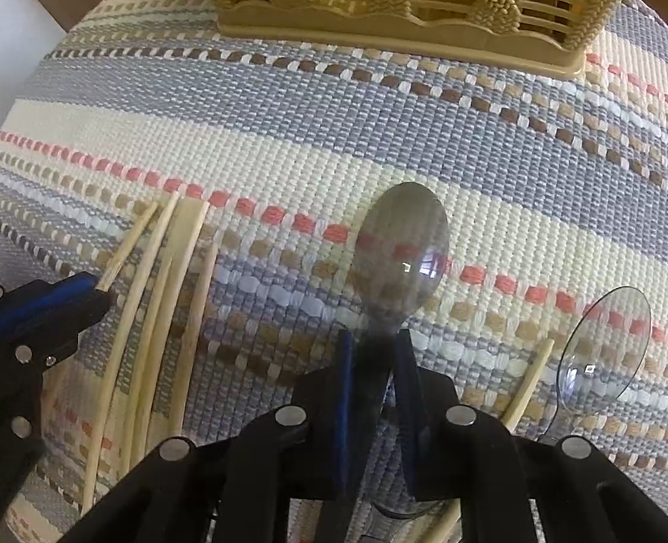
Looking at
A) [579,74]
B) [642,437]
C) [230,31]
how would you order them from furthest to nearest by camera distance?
1. [230,31]
2. [579,74]
3. [642,437]

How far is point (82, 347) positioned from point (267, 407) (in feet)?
0.33

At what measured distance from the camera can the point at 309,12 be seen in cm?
13.5

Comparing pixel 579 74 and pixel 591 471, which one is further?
pixel 579 74

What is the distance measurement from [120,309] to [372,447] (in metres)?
0.12

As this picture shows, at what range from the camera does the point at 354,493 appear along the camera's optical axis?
12.1 cm

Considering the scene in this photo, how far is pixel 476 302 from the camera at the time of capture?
12.7 centimetres

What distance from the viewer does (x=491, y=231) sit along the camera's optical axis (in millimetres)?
129

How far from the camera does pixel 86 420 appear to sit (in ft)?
0.47

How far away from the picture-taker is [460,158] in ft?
0.44

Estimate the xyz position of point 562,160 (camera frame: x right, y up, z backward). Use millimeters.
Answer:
(93, 45, -128)

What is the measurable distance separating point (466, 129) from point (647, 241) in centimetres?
9.4

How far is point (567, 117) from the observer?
5.10 inches

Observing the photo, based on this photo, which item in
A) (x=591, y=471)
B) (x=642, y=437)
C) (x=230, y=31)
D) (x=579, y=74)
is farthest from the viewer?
(x=230, y=31)

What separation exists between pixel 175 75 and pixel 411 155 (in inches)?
5.00

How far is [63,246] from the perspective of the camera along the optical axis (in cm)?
15.8

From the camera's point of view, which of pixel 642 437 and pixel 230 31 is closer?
pixel 642 437

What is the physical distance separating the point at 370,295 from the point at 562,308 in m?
0.07

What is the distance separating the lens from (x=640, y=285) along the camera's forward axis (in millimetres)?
117

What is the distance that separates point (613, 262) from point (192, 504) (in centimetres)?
16.1

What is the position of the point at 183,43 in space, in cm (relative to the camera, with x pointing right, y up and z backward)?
(-8.6, 12.2, -16.4)

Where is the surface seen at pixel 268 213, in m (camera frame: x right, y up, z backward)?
(-0.026, 0.022, -0.142)

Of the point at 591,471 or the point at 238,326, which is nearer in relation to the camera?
the point at 591,471
